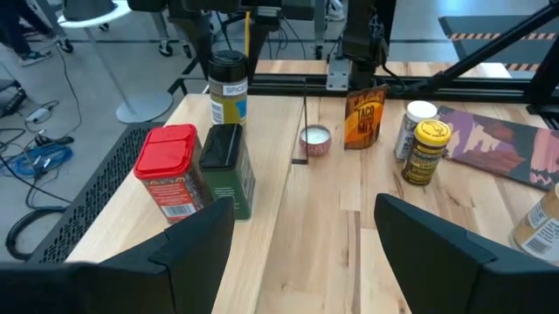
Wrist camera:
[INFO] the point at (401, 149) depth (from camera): 0.501 m
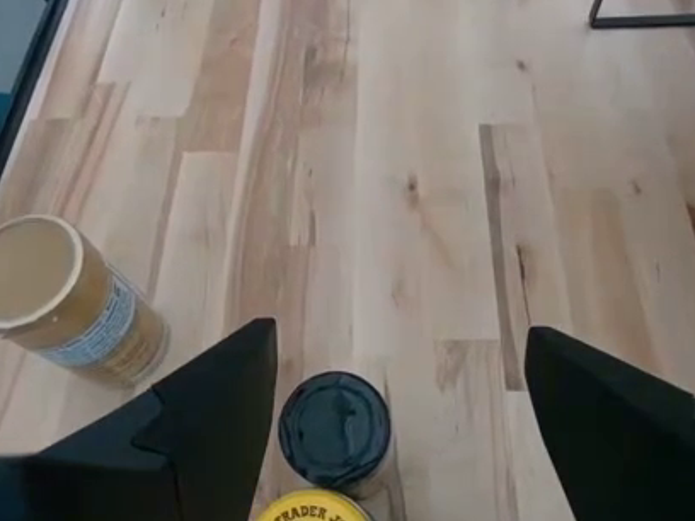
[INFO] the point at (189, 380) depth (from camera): 0.078 m
